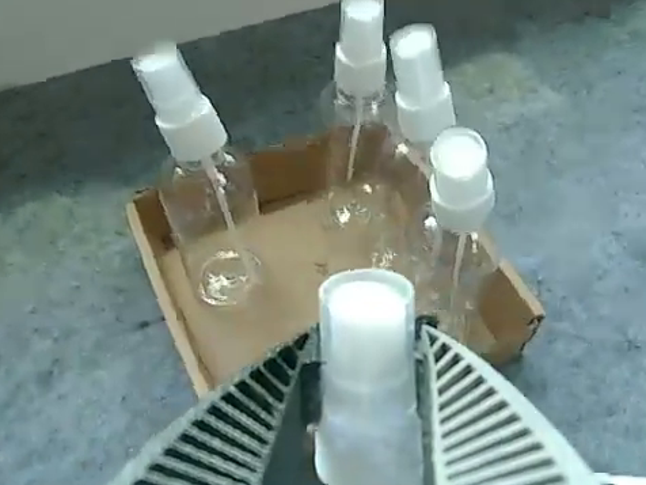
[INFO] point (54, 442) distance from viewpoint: 28.7 cm.
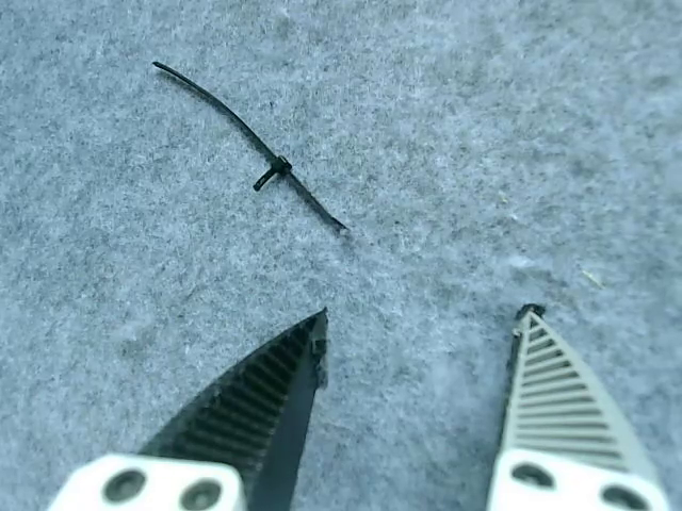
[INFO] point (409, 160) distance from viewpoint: 14.2 cm.
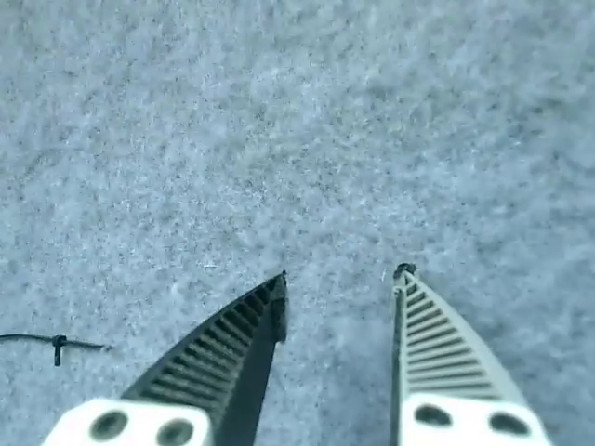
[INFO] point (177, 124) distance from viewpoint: 16.6 cm.
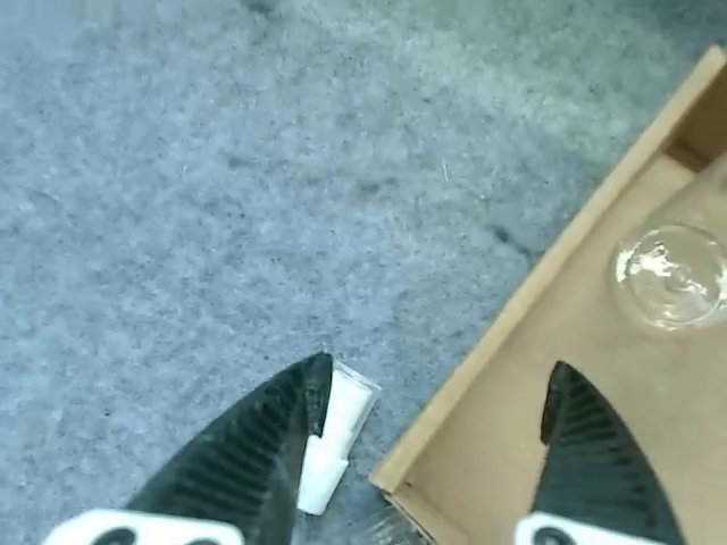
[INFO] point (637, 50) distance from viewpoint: 18.8 cm.
